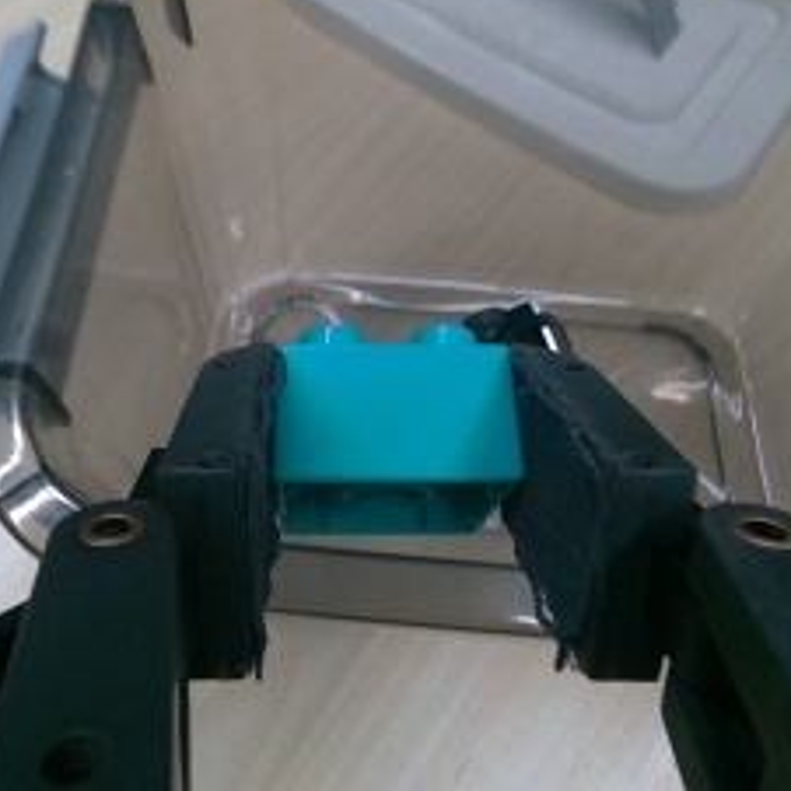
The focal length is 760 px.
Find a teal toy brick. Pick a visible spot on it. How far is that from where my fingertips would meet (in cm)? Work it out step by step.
Where the fingertips would meet: at (393, 421), depth ≈ 11.4 cm
Teal toy brick: at (397, 463), depth ≈ 10.0 cm
Forward = object depth − fingertip depth = 10.0 − 11.4 = -1.4 cm
Right of the fingertips ≈ -0.1 cm
Down from the fingertips ≈ 0.5 cm
Total distance = √(forward² + right² + down²) = √((-1.4)² + (-0.1)² + 0.5²) = 1.5 cm
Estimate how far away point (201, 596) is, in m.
0.08
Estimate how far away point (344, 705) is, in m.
0.23
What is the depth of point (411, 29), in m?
0.21
